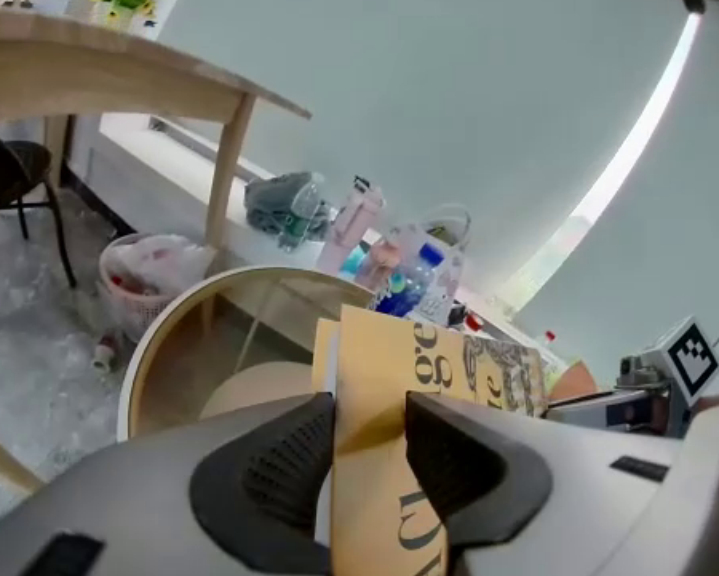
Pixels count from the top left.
[request] Say the depth of the spot at pixel (491, 215). Use inches. Return JSON.
[reply] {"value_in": 28.5}
[request] Please estimate how far the spot at pixel (419, 293) lies from the spot at pixel (379, 207). Use inches. Return JSON.
[reply] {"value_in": 11.1}
[request] Report the point-to-point distance between the spot at pixel (376, 264) and the spot at pixel (443, 92). Use inches. Return JSON.
[reply] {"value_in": 22.2}
[request] distance the spot at pixel (518, 255) and the spot at pixel (491, 215)
Use inches. Return JSON.
[reply] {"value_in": 7.5}
